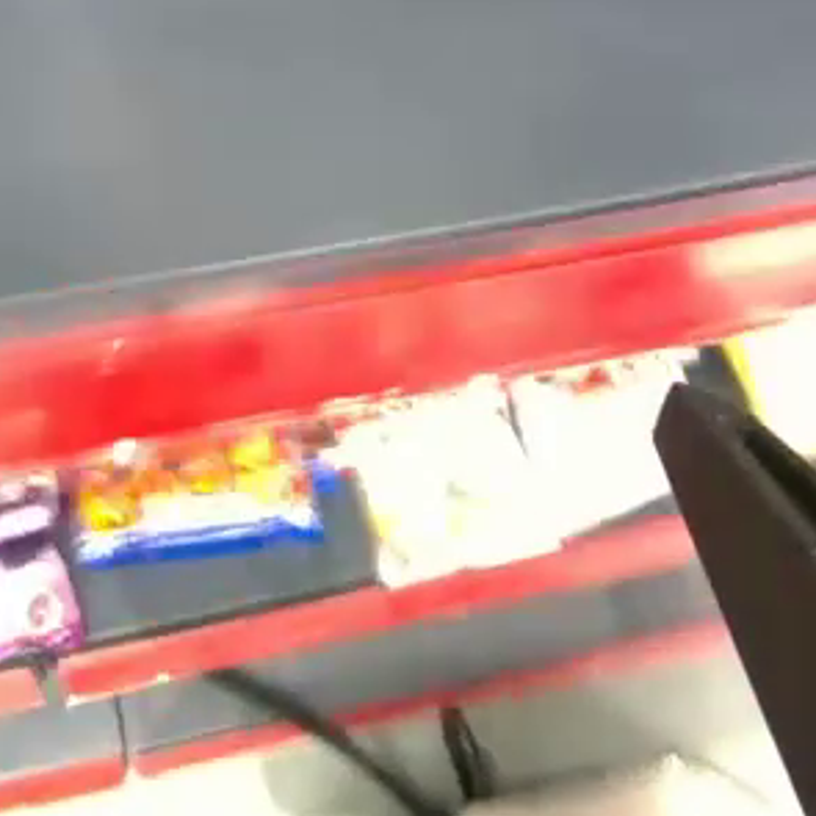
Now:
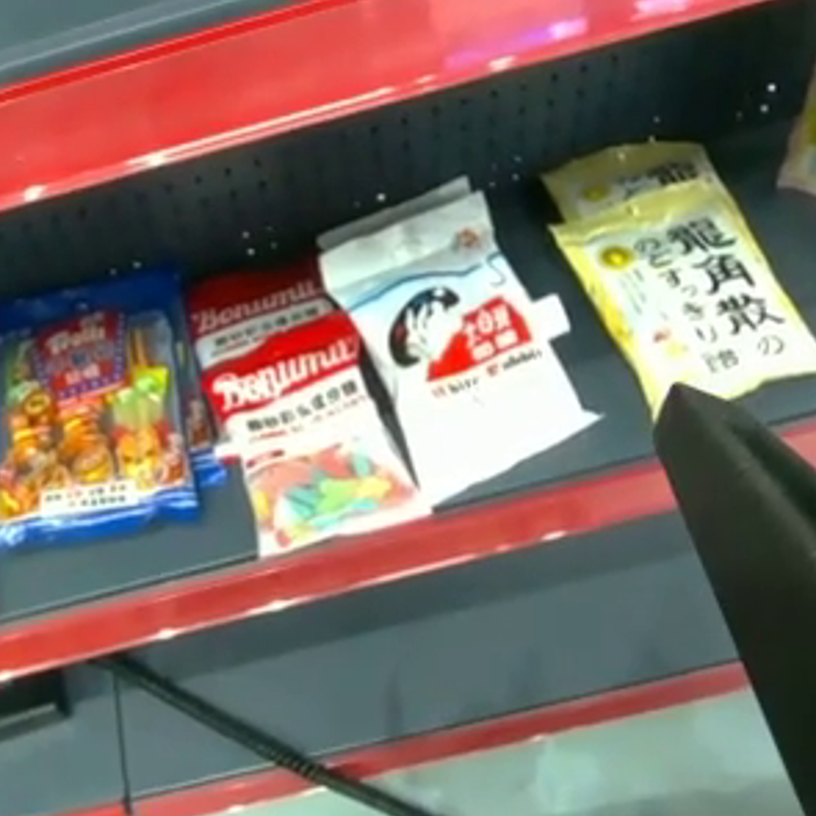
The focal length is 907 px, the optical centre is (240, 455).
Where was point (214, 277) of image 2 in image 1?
hidden
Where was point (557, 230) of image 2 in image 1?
hidden
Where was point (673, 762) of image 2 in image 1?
[633, 711]
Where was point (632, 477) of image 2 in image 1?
hidden
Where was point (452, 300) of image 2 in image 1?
hidden
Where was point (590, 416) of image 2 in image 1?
hidden
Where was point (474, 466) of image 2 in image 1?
[607, 501]
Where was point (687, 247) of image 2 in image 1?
out of view
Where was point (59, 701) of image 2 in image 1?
hidden
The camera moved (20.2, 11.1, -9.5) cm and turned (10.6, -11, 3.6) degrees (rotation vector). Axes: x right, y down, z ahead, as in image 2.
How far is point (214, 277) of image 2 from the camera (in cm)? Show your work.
Same point in image 1: hidden, so can't triangulate
Depth by eye ≈ 78.6 cm
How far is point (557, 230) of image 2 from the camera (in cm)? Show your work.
Same point in image 1: hidden, so can't triangulate
Depth by eye ≈ 71.0 cm
